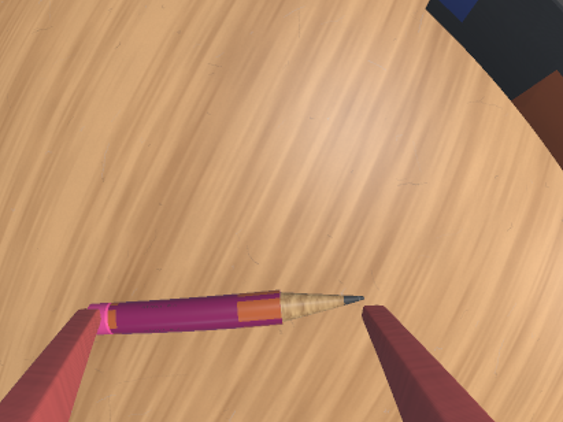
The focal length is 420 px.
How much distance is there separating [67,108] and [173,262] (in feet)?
0.242

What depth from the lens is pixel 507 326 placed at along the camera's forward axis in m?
0.133

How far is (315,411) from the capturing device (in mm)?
133

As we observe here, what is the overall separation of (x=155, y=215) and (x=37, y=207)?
0.165ft

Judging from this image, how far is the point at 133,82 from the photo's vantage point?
0.143 meters

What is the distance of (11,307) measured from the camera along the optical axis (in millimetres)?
139

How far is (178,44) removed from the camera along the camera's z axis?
0.471 feet

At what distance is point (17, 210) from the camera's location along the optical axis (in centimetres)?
14.1

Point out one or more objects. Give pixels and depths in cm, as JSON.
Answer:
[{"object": "marker", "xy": [214, 311], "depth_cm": 12.6}]

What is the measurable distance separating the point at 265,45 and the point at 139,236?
8.2 centimetres

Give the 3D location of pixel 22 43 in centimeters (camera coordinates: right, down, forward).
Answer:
(-11.1, -7.5, 14.6)

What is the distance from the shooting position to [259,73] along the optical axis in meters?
0.142

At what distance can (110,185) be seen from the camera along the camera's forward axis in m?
0.141

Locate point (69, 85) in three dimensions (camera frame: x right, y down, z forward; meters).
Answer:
(-0.083, -0.051, 0.144)

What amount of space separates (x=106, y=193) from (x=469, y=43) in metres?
0.144
